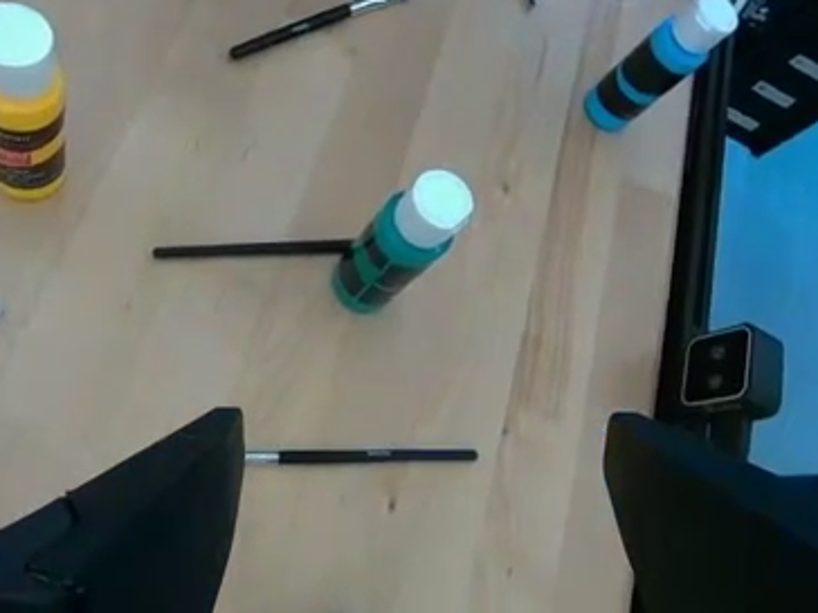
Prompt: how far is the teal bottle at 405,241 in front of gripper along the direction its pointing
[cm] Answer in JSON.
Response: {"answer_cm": 20.3}

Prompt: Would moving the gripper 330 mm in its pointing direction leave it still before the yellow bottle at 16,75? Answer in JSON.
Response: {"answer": false}

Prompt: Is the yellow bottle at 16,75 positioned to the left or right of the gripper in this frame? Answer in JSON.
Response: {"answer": "left"}

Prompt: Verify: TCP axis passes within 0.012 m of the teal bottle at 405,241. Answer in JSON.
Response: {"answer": false}

